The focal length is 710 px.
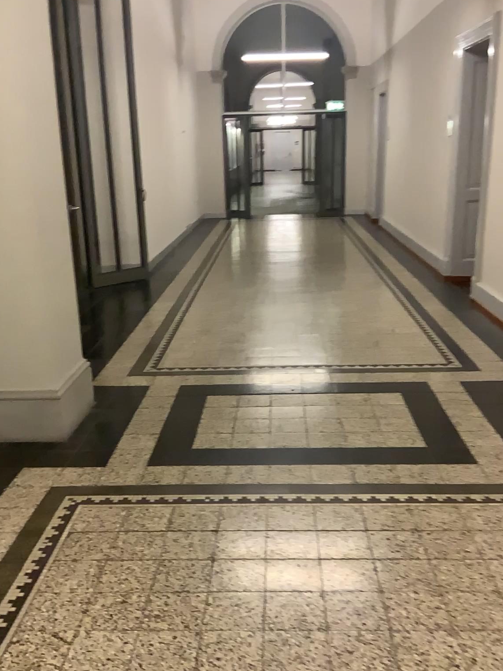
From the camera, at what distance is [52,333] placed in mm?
3862

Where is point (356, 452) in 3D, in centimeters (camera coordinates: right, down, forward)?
(52, 59, 353)

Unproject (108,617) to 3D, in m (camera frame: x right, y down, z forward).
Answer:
(-0.47, 0.93, 2.31)

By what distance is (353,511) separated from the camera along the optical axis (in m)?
2.96

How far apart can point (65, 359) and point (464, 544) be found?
2417mm

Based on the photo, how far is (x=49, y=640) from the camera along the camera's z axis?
7.23 ft

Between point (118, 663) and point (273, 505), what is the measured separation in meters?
1.10

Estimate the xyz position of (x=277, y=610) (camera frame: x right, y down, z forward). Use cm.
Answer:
(8, 91, 232)

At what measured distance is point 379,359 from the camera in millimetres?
4911

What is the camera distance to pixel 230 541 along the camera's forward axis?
9.06 feet

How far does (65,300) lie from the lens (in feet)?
13.1

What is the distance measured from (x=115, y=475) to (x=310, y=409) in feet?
4.15

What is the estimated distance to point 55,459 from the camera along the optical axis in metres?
3.55

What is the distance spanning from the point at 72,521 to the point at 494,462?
1.96 m

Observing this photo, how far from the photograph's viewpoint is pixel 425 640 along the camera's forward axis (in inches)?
85.2

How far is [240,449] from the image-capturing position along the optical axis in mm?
3603
